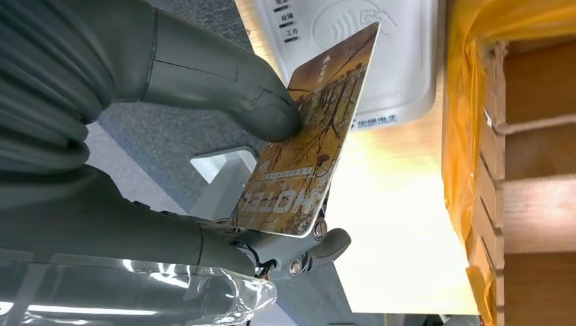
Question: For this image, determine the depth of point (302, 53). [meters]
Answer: 0.186 m

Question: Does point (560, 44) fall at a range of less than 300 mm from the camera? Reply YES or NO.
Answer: YES

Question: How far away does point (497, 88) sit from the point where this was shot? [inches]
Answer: 5.3 in

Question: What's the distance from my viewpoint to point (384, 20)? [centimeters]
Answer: 16.6 cm

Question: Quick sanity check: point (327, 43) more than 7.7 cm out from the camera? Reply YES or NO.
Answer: YES

